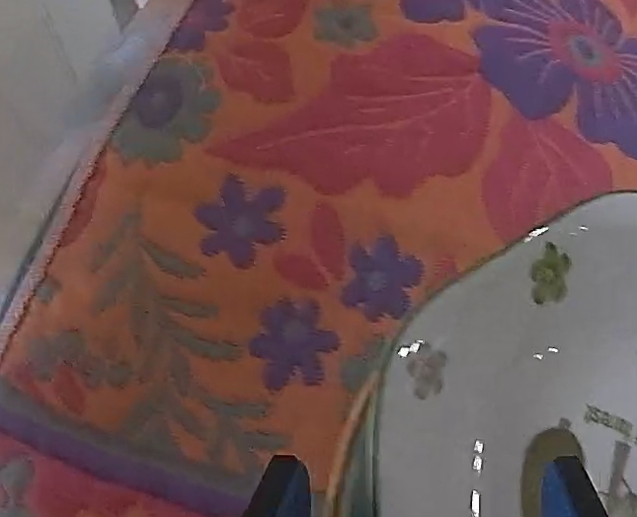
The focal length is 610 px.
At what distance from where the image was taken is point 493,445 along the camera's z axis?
14.6cm

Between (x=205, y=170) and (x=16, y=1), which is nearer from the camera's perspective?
(x=205, y=170)

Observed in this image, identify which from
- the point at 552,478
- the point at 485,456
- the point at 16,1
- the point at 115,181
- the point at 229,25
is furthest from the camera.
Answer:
the point at 16,1

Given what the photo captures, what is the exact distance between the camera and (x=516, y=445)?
15.1cm

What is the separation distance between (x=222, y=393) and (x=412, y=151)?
107mm

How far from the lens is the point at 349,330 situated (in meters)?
0.18

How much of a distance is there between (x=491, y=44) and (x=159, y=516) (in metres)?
0.22

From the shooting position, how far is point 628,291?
0.555 feet

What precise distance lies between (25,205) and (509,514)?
0.18 metres

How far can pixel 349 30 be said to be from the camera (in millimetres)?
236

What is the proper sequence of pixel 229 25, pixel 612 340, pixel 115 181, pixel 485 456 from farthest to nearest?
pixel 229 25 → pixel 115 181 → pixel 612 340 → pixel 485 456

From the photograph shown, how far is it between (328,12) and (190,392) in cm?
16.1

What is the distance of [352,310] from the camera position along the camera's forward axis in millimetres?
184

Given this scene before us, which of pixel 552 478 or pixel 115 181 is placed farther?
pixel 115 181

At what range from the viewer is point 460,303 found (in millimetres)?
143

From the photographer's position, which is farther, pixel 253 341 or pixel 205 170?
pixel 205 170

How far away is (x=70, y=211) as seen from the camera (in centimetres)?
18.5

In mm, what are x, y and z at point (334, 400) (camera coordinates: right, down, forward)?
(4, 40, 171)

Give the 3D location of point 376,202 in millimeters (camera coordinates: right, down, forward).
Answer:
(19, -19, 202)

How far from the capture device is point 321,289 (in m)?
0.18

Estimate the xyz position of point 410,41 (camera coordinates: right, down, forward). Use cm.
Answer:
(3.5, -9.0, 23.7)

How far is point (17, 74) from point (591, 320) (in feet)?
0.94

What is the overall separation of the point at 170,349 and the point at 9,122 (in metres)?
0.18
